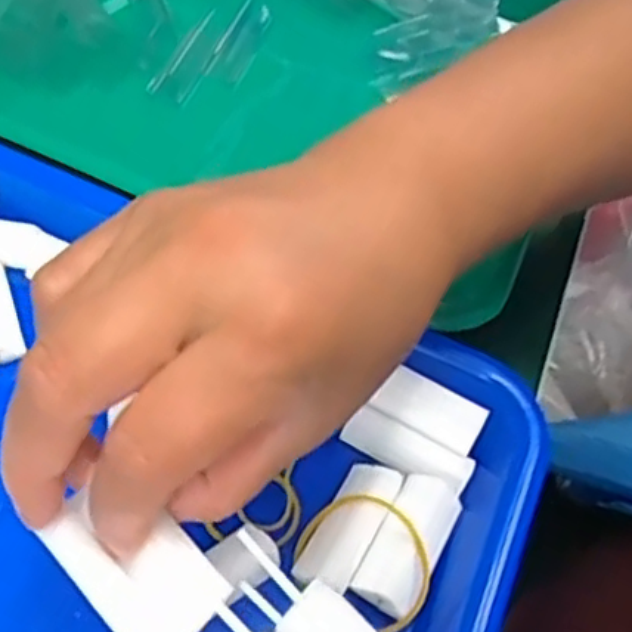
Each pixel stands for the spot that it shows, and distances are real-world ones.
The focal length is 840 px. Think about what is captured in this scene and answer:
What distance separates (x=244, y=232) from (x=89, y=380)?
0.05m

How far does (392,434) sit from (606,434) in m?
0.13

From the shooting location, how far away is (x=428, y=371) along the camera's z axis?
316 mm

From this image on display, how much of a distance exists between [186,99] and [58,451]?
265mm

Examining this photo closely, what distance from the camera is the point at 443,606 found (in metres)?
0.29

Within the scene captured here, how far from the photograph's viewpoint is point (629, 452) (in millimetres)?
369

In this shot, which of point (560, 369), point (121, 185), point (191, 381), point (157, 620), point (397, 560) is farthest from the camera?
point (560, 369)

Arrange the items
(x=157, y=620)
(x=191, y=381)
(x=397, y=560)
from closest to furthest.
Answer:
1. (x=191, y=381)
2. (x=157, y=620)
3. (x=397, y=560)

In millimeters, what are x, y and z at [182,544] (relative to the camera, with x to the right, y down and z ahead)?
(-33, 55, 208)

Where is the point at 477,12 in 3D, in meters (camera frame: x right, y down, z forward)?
(0.086, -0.164, 0.456)

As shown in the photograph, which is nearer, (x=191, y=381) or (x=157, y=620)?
(x=191, y=381)

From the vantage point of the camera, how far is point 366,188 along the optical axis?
22.4 cm

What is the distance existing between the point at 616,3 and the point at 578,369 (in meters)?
0.74

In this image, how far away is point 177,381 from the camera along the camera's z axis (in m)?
0.17

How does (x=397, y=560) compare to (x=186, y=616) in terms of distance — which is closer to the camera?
(x=186, y=616)

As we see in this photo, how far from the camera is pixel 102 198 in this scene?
0.34 m

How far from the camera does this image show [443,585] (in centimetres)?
29.7

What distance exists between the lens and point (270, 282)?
7.04 inches

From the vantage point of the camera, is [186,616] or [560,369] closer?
[186,616]

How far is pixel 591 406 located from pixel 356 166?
2.747 ft

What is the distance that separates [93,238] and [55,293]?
0.056ft

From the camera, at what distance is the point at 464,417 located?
1.021 ft

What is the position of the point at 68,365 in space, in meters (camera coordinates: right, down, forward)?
(-0.051, 0.010, 0.170)
